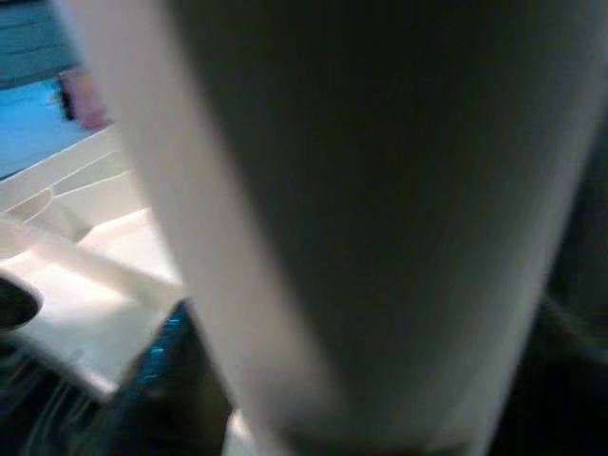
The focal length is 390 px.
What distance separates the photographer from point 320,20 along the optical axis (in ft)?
0.112

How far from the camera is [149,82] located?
0.137 feet

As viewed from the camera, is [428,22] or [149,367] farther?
[149,367]

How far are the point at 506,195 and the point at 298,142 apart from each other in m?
0.030

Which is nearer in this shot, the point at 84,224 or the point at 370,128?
the point at 370,128

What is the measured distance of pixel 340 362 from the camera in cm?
5.6

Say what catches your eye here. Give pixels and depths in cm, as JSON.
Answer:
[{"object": "upright white leg", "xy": [379, 218], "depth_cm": 4.4}]

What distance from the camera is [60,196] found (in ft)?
0.832

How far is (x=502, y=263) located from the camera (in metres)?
0.057

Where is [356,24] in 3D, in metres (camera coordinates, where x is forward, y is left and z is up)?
(0.034, -0.005, 0.018)

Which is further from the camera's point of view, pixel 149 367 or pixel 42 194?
pixel 42 194

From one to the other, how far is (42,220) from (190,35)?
261 mm

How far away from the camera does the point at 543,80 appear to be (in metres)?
0.045

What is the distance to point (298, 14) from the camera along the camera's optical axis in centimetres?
3.4

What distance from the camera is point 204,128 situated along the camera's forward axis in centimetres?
4.2

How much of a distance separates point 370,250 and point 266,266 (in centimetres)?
1.3

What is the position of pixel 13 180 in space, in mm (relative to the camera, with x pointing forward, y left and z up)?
(243, 185, 27)
